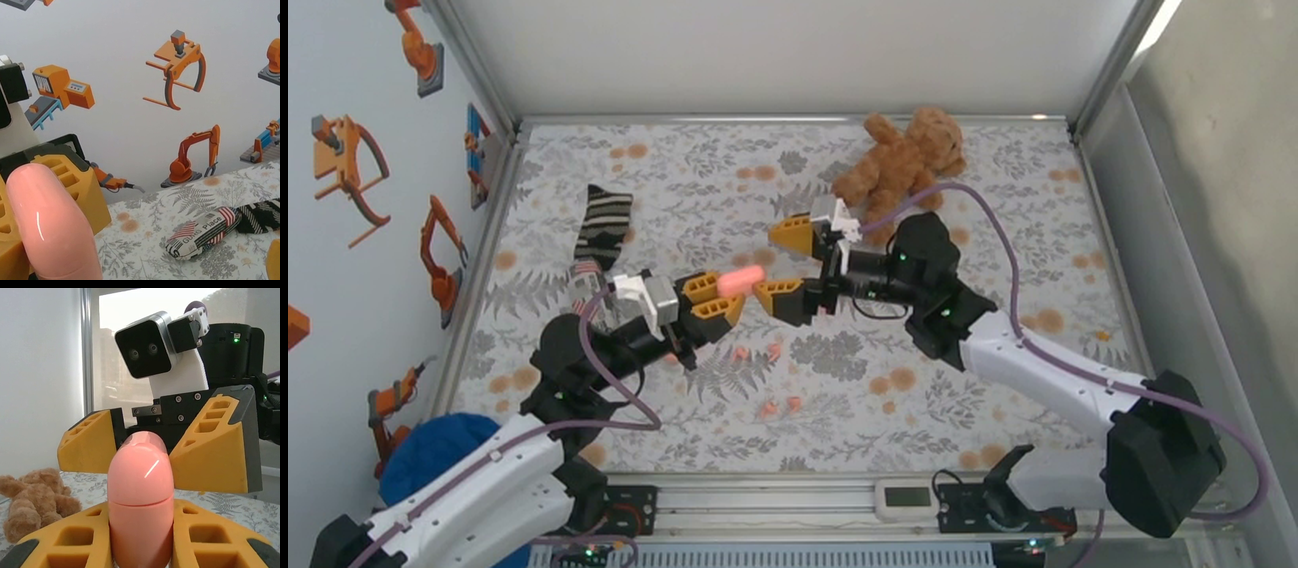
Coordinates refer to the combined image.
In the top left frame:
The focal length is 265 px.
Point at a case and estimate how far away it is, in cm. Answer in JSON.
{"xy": [55, 238], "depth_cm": 8.1}
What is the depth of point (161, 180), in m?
0.767
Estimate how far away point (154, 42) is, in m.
0.608
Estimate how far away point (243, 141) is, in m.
0.761
